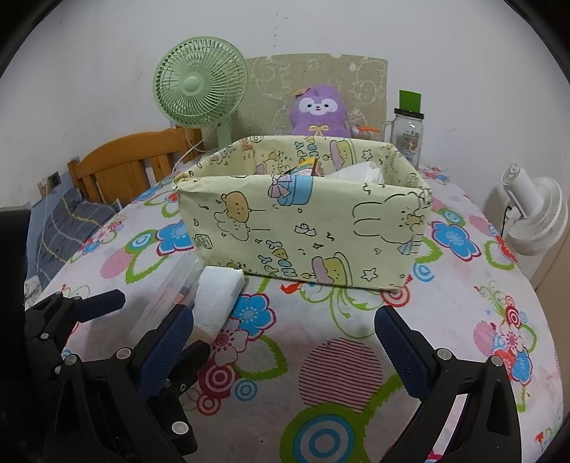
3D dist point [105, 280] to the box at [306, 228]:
25.2 cm
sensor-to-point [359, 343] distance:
14.4 cm
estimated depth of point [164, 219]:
31.0 cm
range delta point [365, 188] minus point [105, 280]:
-8.3 cm
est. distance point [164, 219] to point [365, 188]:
30.2 cm
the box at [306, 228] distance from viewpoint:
15.1 cm
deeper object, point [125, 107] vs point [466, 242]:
Point [125, 107]
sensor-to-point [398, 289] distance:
16.6 cm
